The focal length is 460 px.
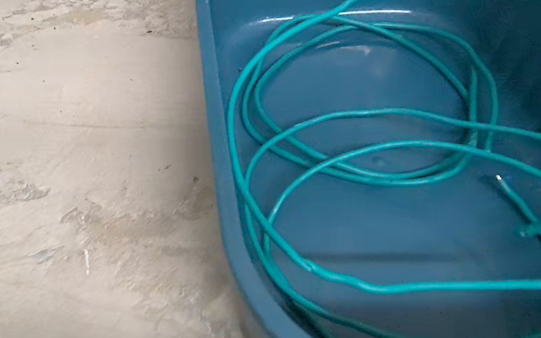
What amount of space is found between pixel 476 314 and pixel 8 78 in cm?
26.0

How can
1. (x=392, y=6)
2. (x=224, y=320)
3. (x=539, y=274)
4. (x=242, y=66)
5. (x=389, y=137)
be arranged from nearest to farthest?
(x=224, y=320), (x=539, y=274), (x=389, y=137), (x=242, y=66), (x=392, y=6)

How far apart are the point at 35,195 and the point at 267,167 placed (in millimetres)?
111

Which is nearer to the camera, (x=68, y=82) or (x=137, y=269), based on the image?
(x=137, y=269)

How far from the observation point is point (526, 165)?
21.8 cm

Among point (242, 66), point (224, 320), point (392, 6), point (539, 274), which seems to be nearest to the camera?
point (224, 320)

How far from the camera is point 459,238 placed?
211 mm

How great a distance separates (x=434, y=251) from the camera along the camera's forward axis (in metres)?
0.206

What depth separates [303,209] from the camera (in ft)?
0.693

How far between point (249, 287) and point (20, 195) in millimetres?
146

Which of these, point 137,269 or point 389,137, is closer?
point 137,269

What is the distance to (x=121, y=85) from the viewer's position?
0.259 metres

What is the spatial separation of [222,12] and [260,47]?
29mm

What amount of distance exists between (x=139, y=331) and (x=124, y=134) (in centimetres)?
10.3

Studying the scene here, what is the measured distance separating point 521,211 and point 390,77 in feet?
0.302

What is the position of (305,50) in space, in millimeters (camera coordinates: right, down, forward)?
(16, -64, 284)

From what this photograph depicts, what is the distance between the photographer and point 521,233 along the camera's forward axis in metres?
0.213

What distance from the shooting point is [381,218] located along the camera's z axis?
21.4 centimetres

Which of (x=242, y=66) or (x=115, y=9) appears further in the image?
(x=115, y=9)

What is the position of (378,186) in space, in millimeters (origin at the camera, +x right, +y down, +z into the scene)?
(44, 8, 224)

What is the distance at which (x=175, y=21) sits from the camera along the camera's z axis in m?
0.304

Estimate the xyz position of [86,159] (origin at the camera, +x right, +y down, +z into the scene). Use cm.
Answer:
(-9.5, -0.5, 22.2)

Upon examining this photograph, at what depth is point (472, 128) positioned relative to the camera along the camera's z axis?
23.0cm
